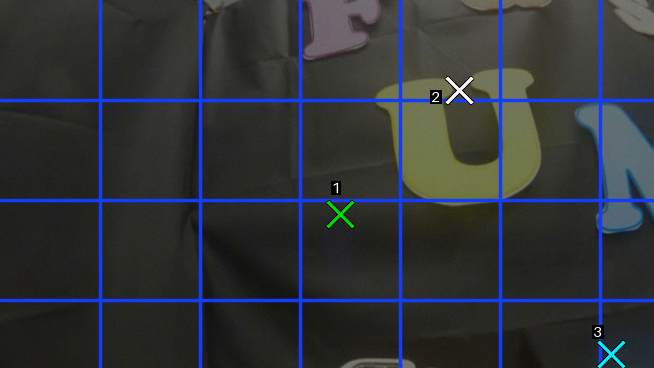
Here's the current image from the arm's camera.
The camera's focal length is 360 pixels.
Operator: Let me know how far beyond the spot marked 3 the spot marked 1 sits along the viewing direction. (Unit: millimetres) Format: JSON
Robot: {"result_mm": 451}
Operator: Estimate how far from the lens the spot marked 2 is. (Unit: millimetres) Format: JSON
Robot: {"result_mm": 741}
